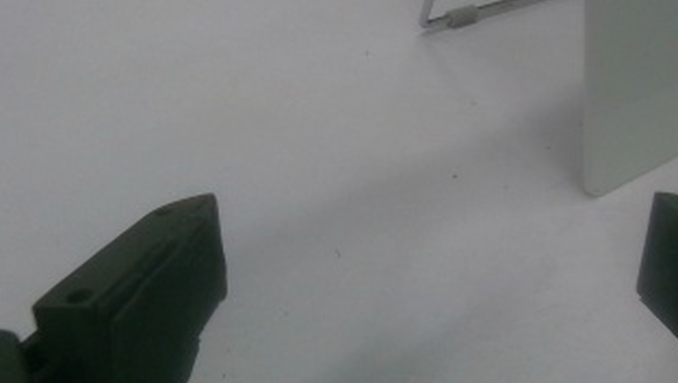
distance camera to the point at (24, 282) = 0.169 m
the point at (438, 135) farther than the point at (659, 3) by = 0.056 m
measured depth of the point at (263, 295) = 0.160 m
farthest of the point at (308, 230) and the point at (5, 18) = The point at (5, 18)
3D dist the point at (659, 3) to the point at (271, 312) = 0.172 m
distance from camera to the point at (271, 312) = 0.155 m
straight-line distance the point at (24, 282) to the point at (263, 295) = 0.081 m
